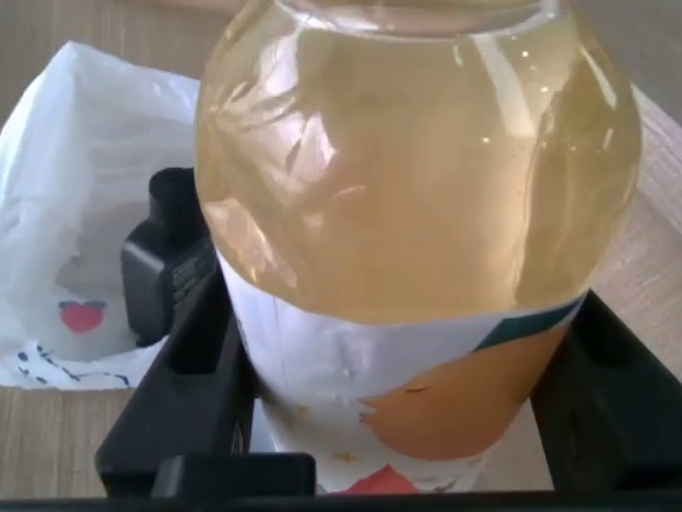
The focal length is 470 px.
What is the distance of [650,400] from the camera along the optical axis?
7.3 centimetres

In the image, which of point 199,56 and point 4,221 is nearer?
point 4,221

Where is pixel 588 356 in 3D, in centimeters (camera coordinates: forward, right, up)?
(8.3, 4.4, -1.8)

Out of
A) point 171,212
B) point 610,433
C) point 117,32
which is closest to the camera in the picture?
point 610,433

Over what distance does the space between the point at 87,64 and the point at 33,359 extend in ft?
0.685

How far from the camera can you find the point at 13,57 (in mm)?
475

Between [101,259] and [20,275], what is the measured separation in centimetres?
6.5

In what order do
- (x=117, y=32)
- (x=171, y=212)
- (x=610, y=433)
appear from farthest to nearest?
(x=117, y=32) → (x=171, y=212) → (x=610, y=433)

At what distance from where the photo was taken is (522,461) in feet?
1.107

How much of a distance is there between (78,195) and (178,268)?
0.132 metres

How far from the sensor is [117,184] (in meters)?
0.367

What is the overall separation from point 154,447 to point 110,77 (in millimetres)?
349

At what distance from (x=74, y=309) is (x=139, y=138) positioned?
14.5cm

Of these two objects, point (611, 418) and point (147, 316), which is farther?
point (147, 316)

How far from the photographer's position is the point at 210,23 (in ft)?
2.068

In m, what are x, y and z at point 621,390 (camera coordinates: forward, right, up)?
(0.074, 0.045, -0.021)

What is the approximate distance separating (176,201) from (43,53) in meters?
0.389

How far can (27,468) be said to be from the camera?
10.20 inches

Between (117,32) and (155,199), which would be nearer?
(155,199)

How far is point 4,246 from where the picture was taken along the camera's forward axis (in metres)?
0.272

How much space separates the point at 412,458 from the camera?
0.302 ft

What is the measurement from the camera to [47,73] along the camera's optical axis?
1.004 ft

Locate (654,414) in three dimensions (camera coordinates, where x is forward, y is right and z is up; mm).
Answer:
(70, 47, -24)
